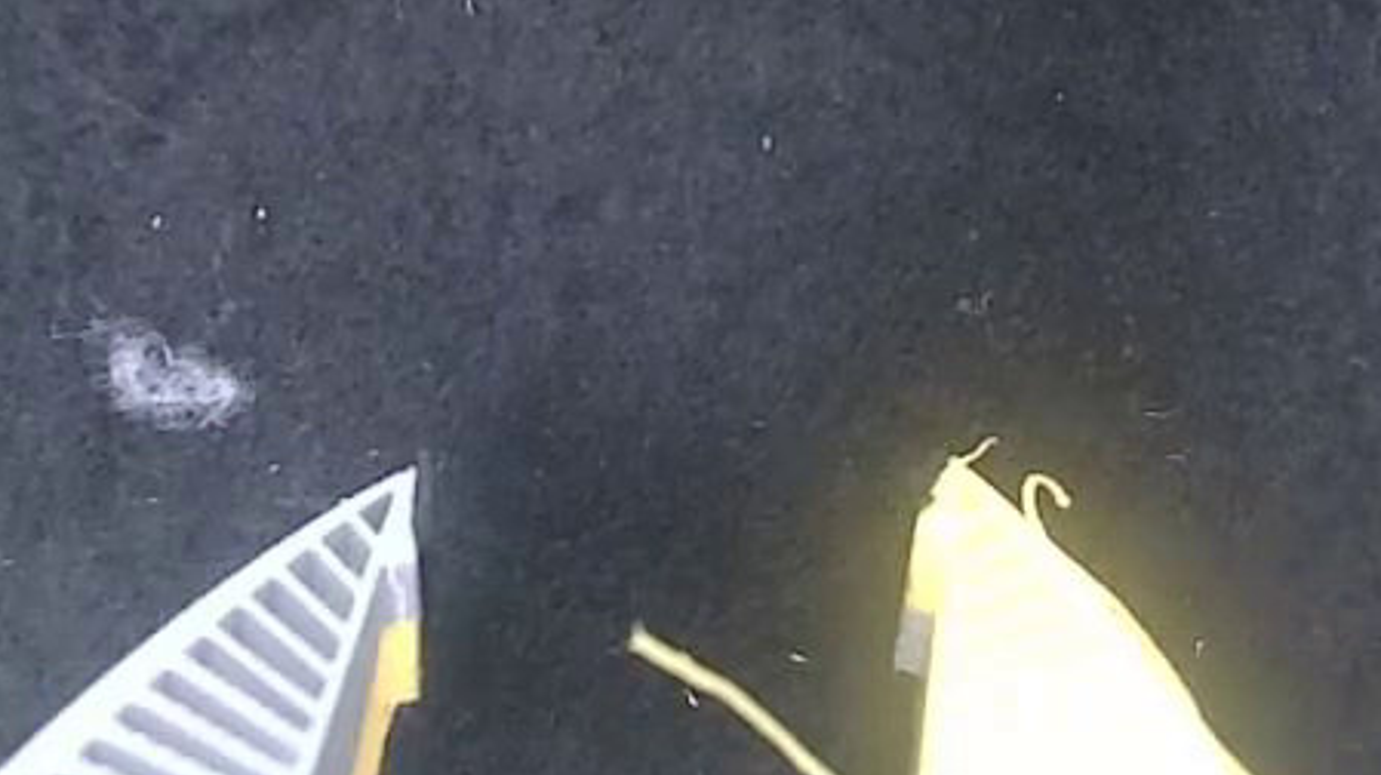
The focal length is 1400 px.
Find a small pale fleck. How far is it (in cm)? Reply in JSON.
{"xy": [167, 376], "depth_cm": 14.2}
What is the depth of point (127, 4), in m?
0.143
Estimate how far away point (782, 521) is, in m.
0.153
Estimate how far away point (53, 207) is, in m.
0.141
